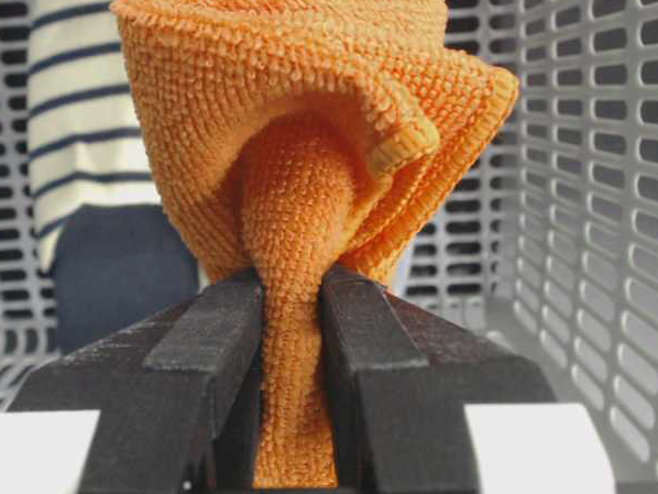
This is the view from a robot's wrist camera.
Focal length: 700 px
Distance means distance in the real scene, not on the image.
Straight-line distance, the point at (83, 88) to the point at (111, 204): 52 millimetres.
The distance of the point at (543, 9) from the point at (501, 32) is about 44 millimetres.
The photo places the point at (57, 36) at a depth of 301 millimetres.
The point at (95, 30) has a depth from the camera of 299 millimetres.
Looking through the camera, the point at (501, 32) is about 407 millimetres away.
